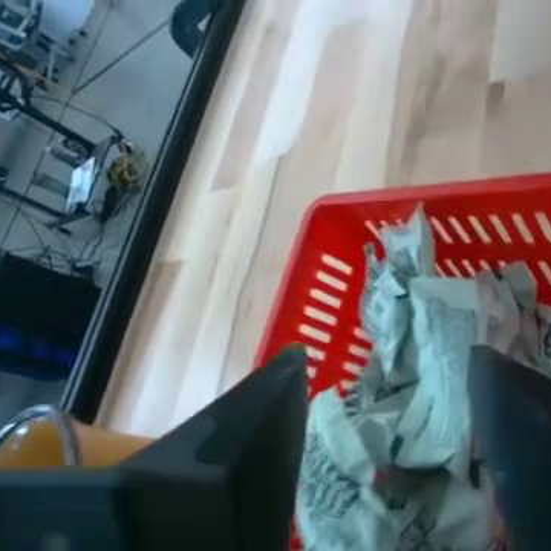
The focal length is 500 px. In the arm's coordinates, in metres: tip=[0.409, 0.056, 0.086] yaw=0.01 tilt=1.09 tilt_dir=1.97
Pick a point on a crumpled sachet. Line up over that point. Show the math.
Crumpled sachet: pixel (420, 360)
Spot straight below the gripper: (441, 399)
Error right in the image ≈ -0.005 m
Error up in the image ≈ 0.013 m
Image right, in the arm's axes = (cos(yaw), sin(yaw)) = (cos(0.01), sin(0.01)) = (1.000, 0.010)
Image up, in the arm's axes = (-sin(yaw), cos(yaw)) = (-0.010, 1.000)
Move = error right × image right + error up × image up = -0.005 × (1.000, 0.010) + 0.013 × (-0.010, 1.000) = (-0.005, 0.013) m
Goal = tip + move = (0.409, 0.056) + (-0.005, 0.013) = (0.404, 0.069) m
Length of the move = √((-0.005)² + 0.013²) = 0.014 m
Lined up to begin with (within 0.02 m)? 0.014 < 0.02, so yes
